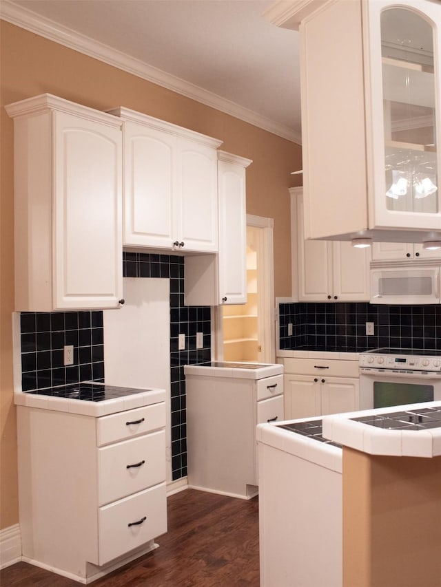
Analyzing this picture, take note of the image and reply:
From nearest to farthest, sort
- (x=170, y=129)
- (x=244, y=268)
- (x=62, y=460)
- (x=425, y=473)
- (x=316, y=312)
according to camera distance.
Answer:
(x=425, y=473) < (x=62, y=460) < (x=170, y=129) < (x=244, y=268) < (x=316, y=312)

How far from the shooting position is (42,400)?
3061mm

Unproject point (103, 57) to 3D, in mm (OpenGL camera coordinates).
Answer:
(-748, 1505, -3711)

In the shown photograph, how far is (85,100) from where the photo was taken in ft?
11.8

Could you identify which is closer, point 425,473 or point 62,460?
point 425,473

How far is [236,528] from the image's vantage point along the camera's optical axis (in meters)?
3.51

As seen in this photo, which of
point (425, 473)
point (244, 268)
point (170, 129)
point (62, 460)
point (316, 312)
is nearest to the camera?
point (425, 473)

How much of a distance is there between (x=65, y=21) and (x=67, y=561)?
2.96 metres

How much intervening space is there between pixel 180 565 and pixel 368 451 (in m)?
1.83

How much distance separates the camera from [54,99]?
2.98 meters

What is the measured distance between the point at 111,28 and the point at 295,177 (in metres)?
2.77

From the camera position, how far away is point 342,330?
577cm

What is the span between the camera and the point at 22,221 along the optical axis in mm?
3127

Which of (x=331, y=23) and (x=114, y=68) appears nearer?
(x=331, y=23)

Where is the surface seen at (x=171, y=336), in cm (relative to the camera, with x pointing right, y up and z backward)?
(-36, -32, -427)

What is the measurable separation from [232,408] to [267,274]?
1608 mm

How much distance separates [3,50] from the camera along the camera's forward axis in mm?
3141

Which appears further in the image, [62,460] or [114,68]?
[114,68]

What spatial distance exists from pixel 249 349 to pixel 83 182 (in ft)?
11.2

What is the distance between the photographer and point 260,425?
229 cm

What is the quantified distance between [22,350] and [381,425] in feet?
7.06

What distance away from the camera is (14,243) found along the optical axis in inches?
125

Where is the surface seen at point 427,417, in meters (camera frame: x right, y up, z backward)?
(0.66, -0.40, -1.86)
